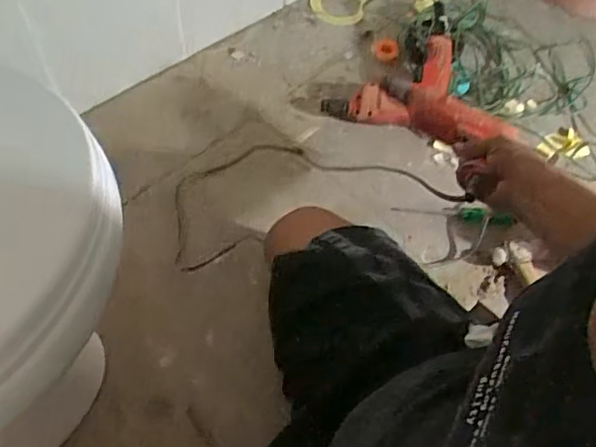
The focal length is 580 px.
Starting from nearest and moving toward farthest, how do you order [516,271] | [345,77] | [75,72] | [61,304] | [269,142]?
1. [61,304]
2. [516,271]
3. [269,142]
4. [345,77]
5. [75,72]

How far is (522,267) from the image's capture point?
3.007 ft

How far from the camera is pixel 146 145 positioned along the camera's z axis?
3.275ft

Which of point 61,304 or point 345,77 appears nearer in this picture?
point 61,304

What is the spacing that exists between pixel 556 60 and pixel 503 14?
179 mm

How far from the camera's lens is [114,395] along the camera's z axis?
77.8 centimetres

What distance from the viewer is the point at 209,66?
111.5 cm

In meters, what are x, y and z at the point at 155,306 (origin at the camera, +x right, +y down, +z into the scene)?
(-0.202, 0.117, 0.830)

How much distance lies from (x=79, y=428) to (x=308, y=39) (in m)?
0.838

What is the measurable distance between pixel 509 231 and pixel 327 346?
448 mm

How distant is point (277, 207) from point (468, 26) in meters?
0.546

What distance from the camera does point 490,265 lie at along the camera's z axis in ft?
3.021

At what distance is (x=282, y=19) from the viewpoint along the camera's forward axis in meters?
1.235

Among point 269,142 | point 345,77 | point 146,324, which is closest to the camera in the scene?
point 146,324

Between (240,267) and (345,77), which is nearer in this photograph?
(240,267)

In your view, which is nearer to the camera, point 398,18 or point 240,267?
point 240,267

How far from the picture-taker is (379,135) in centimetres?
105.5

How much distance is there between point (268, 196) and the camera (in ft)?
3.252

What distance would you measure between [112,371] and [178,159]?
381 millimetres

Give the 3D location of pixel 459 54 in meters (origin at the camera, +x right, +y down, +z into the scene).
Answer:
(0.315, -0.328, 1.136)

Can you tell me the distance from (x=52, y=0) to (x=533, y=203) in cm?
84.7

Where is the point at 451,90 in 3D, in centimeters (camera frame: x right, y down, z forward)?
(29.2, -25.3, 110.9)

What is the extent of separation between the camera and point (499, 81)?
1.119 meters
